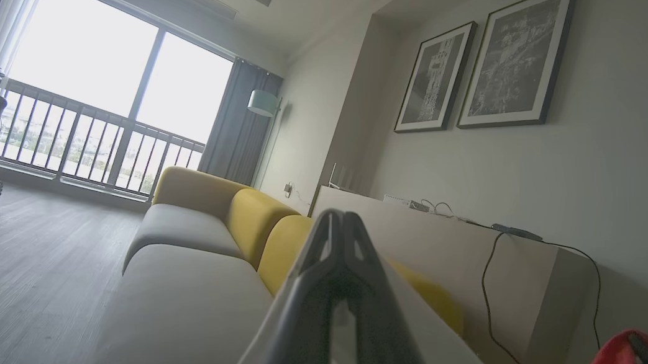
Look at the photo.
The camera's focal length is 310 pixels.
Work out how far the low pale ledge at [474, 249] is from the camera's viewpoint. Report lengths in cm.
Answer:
94.4 cm
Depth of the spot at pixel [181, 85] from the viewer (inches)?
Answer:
120.1 in
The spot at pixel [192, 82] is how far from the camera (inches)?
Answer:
121.4 in
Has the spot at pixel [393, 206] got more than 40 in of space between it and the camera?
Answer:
yes
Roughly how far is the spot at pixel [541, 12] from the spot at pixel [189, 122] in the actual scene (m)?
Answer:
3.000 m
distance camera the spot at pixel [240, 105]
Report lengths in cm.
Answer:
320.8 cm
